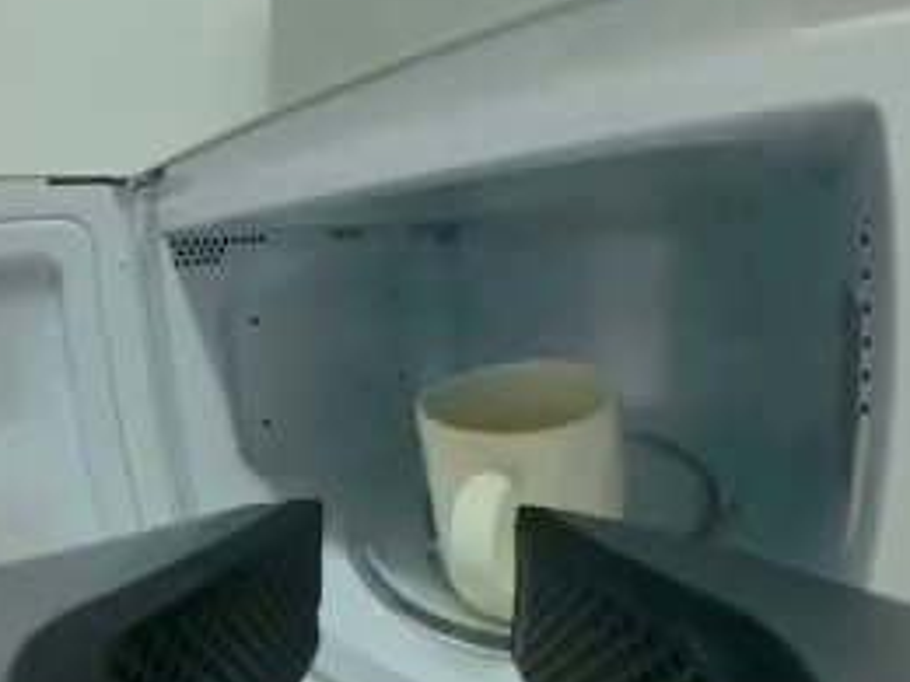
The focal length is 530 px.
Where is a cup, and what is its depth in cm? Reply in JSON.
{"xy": [477, 445], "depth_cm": 17.6}
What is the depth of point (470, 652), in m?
0.17
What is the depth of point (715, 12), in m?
0.09
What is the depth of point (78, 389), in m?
0.22
